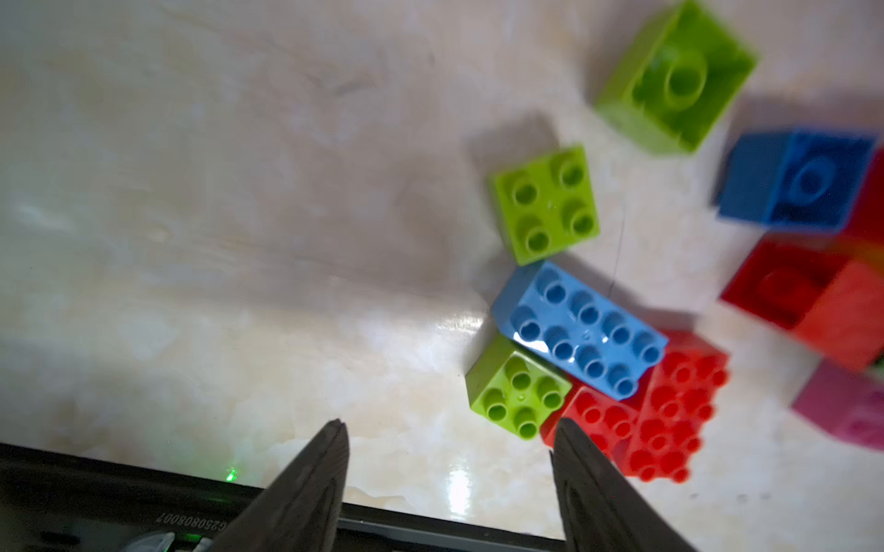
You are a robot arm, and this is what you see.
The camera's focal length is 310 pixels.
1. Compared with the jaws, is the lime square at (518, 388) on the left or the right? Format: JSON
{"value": "right"}
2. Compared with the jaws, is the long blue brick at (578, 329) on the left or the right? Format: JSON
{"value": "right"}
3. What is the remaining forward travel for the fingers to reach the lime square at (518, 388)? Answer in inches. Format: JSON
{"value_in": 1.1}
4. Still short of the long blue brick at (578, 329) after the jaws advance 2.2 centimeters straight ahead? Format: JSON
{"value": true}
